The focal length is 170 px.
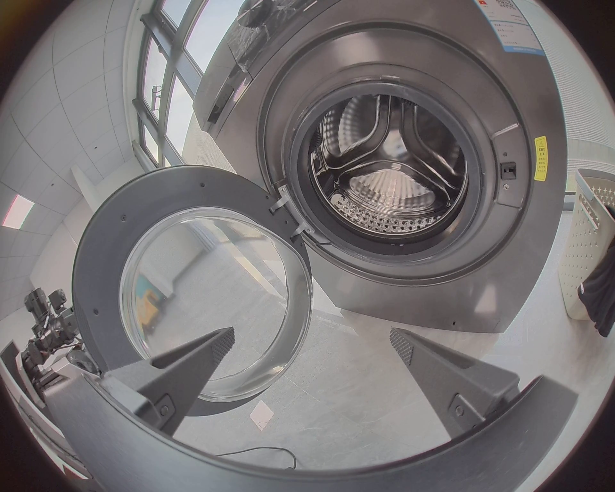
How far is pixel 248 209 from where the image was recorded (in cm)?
27.5

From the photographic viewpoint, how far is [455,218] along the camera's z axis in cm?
21.6

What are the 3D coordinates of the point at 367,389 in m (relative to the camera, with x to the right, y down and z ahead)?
(0.172, 0.415, 0.375)

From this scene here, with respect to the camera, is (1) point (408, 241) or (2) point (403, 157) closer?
(1) point (408, 241)

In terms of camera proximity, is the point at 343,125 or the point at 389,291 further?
the point at 343,125

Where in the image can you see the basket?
[593, 238]

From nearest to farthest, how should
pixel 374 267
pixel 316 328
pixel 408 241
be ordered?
1. pixel 408 241
2. pixel 374 267
3. pixel 316 328

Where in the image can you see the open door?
(199, 288)

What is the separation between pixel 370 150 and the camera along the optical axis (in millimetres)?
444

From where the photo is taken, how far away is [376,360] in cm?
42.9

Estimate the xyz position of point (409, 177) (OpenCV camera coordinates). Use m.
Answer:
(0.302, -0.205, 0.428)

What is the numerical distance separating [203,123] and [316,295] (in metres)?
0.78

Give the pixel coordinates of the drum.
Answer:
(391,173)

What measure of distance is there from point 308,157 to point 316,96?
4.52 inches

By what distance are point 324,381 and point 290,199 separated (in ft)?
1.85

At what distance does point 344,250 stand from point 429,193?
326 millimetres

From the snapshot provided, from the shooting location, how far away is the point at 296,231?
373 mm

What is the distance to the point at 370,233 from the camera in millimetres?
379

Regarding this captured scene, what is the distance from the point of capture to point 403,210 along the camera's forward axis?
1.420 ft

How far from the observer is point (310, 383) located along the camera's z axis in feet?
1.54
